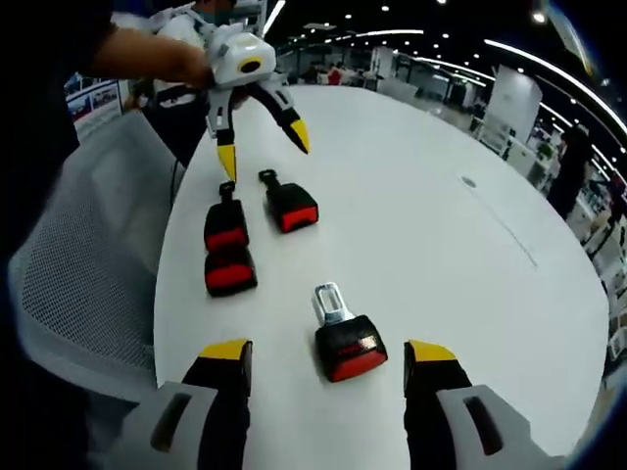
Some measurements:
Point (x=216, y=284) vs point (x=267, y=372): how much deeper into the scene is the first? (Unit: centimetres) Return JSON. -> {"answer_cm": 3.1}
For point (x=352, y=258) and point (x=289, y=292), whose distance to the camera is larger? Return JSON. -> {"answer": "point (x=352, y=258)"}
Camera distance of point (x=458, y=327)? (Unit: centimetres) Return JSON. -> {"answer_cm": 17.7}
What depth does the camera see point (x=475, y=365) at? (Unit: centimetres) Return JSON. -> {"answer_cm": 14.5}
